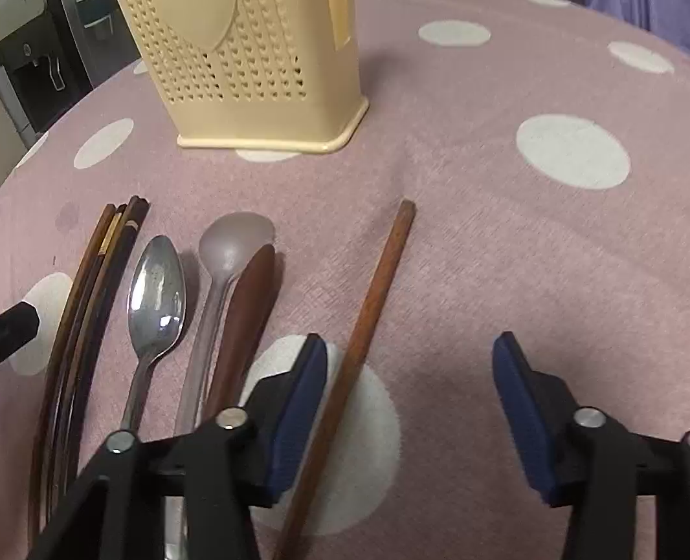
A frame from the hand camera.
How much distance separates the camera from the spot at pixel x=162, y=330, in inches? Roughly 6.3 in from the viewpoint.
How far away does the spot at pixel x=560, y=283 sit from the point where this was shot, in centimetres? The depth is 14.5 cm.
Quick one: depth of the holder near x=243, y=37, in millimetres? 174 mm, roughly.
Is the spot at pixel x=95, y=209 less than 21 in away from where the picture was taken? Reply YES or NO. YES
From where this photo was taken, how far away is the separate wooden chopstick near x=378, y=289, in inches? It's roughly 6.2 in from the lens.
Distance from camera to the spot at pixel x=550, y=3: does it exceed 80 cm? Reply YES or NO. NO
